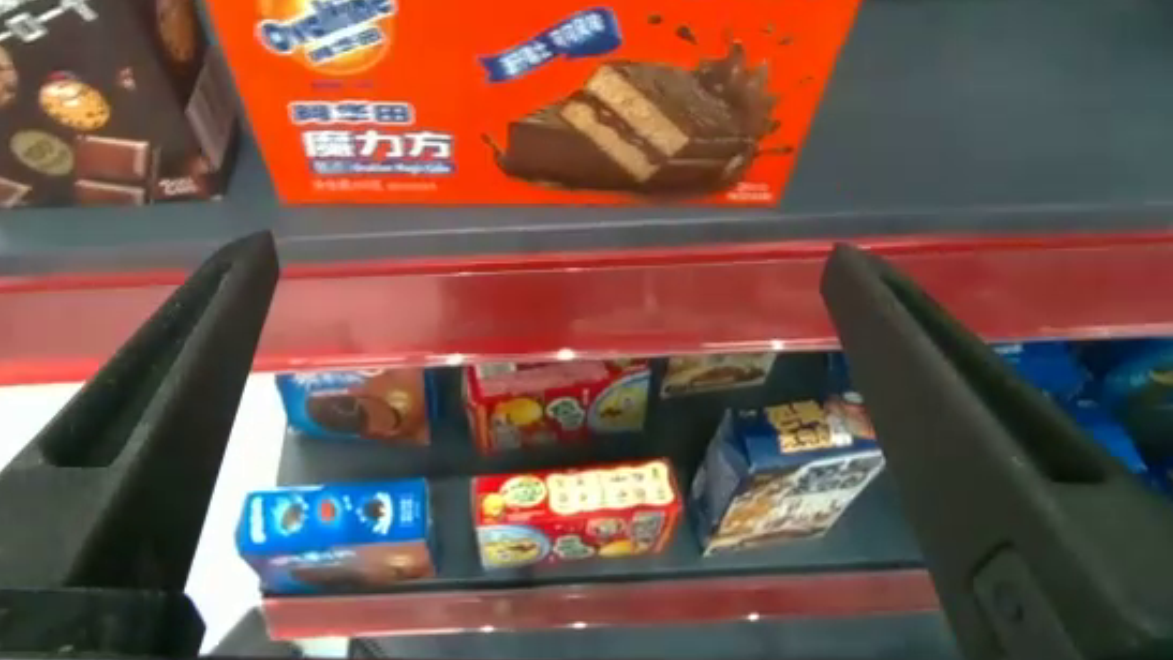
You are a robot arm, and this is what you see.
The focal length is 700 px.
Q: closer to camera: the red box at column 575, row 515 or the orange box at column 505, row 56?
A: orange box
Q: How long would a straight line from the orange box at column 505, row 56 to the red box at column 575, row 515 be? In inches, please.
A: 14.4
